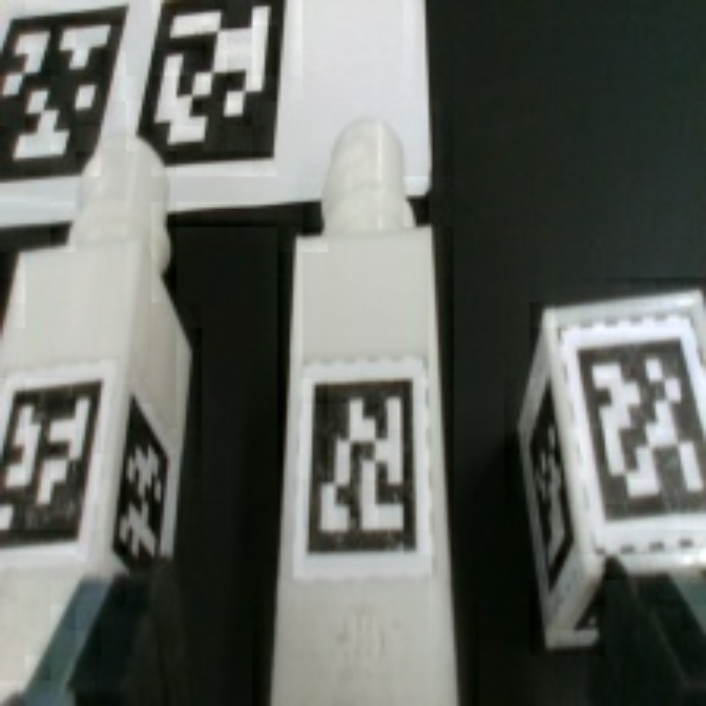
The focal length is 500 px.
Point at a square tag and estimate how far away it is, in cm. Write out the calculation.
Pixel: (364, 502)
Opposite edges: (297, 469), (427, 469)
Span in pixels = 427 - 297 = 130 px
Physical span ≈ 2.4 cm
Distance from the camera = focal length × physical span / span in pixels = 500 × 2.4 / 130 = 9.2 cm
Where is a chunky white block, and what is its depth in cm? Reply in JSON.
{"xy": [613, 417], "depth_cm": 9.2}
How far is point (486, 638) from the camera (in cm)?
11.1
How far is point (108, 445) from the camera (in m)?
0.100
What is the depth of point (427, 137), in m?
0.157
